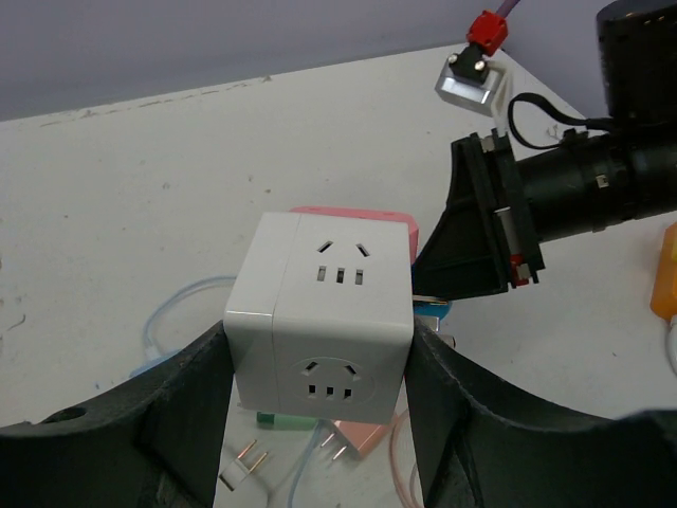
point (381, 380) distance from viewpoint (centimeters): 13
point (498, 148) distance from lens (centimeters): 24
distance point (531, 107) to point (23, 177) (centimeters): 68
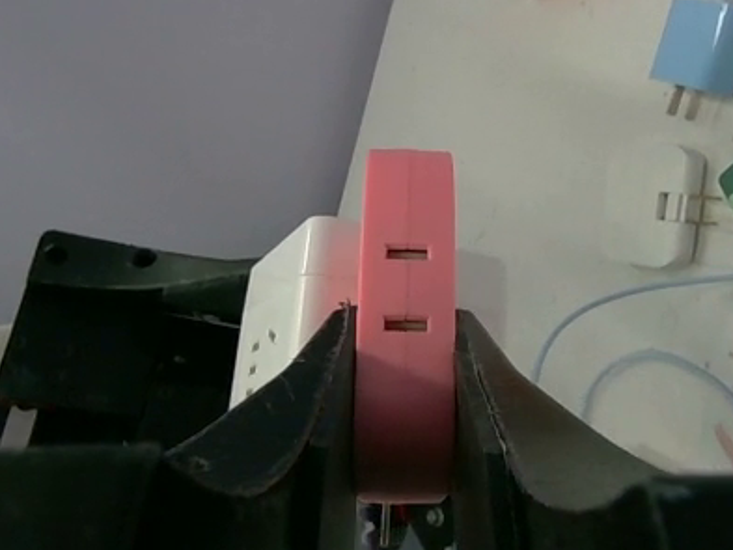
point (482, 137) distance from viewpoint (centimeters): 55
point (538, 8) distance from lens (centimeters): 49
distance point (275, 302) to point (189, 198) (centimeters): 60
